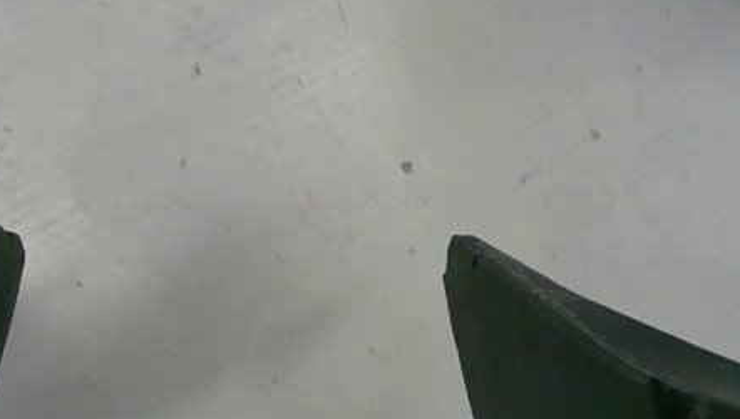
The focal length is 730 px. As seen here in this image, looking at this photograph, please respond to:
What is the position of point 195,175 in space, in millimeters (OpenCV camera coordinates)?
(-60, -12, 240)

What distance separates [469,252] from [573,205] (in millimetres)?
182

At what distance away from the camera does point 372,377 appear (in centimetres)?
25.8

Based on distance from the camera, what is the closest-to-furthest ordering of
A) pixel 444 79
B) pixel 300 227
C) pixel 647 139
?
pixel 300 227 → pixel 444 79 → pixel 647 139

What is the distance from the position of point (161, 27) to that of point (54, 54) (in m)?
0.039

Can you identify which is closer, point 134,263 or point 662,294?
point 134,263

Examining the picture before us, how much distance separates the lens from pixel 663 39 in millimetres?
354

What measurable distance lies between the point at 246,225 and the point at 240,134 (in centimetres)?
3.2

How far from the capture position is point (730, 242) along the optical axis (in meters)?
0.349

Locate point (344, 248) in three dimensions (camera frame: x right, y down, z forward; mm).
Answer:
(-10, 14, 261)

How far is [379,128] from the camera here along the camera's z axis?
276mm

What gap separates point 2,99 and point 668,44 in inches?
11.53

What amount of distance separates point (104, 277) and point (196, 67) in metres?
0.079

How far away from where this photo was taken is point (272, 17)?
26.4 cm

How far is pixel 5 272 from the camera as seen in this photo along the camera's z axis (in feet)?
0.439

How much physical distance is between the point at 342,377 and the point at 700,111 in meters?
0.216

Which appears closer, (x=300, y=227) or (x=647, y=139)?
(x=300, y=227)

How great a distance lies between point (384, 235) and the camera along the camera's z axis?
0.883ft

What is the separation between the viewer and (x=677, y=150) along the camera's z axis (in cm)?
34.4

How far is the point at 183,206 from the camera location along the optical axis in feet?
0.775

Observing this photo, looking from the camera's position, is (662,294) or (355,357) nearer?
(355,357)

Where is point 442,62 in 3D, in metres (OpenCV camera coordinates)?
(0.028, -0.059, 0.295)

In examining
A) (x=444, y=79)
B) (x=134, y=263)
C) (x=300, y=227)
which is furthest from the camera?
(x=444, y=79)
